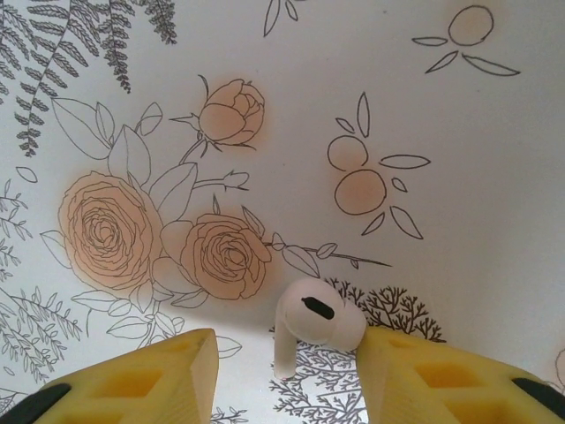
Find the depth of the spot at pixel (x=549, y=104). 7.1 centimetres
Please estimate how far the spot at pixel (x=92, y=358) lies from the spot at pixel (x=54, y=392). 7.2 centimetres
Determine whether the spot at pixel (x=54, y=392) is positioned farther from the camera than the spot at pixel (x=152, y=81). Nope
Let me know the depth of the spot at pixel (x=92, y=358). 12.4 centimetres
